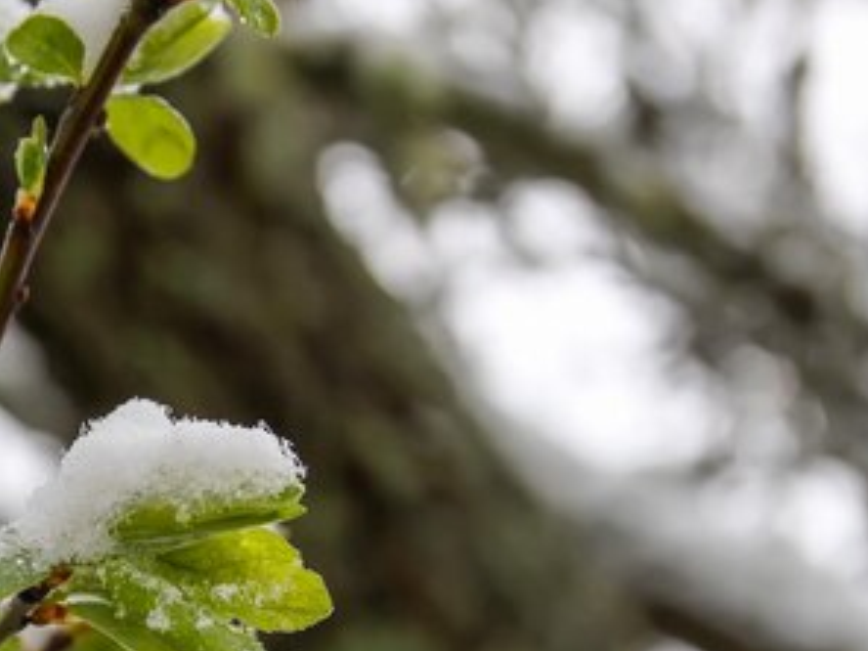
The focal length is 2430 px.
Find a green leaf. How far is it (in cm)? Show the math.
Location: (203, 602)
Opposite edges: (68, 605), (326, 596)
Size in the image = sqrt((326 - 68)**2 + (605 - 596)**2) = 258 px
Physical size ~ 2.5 cm
Depth = focal length * physical size / size in the image = 2430 * 2.5 / 258 = 23.5 cm
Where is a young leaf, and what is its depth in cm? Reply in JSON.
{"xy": [165, 620], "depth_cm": 22.7}
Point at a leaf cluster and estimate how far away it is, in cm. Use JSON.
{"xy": [153, 590], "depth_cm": 22.8}
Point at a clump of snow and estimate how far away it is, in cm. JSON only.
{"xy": [139, 482], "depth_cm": 23.0}
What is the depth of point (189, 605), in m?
0.23
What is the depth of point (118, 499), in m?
0.23
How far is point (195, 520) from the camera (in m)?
0.23
